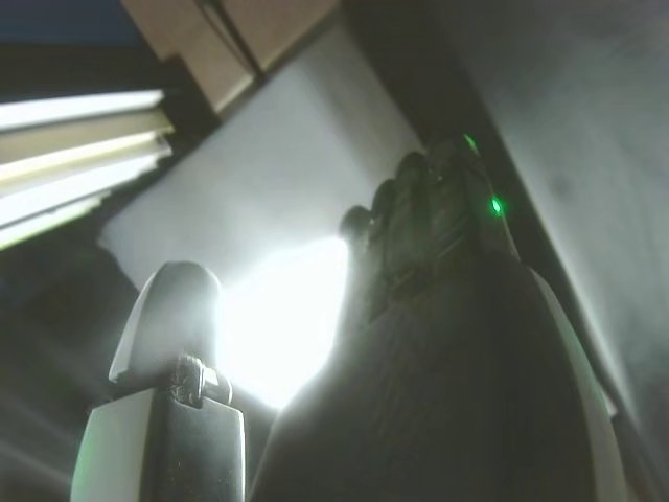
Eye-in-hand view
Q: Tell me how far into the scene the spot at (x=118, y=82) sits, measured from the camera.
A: 26.3 centimetres.
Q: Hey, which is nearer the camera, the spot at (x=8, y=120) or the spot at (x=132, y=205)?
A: The spot at (x=8, y=120).
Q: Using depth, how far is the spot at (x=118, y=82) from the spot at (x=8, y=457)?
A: 74.2 centimetres.
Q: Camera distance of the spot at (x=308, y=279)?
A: 49.6 centimetres.
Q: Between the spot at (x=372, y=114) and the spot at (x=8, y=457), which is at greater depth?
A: The spot at (x=8, y=457).
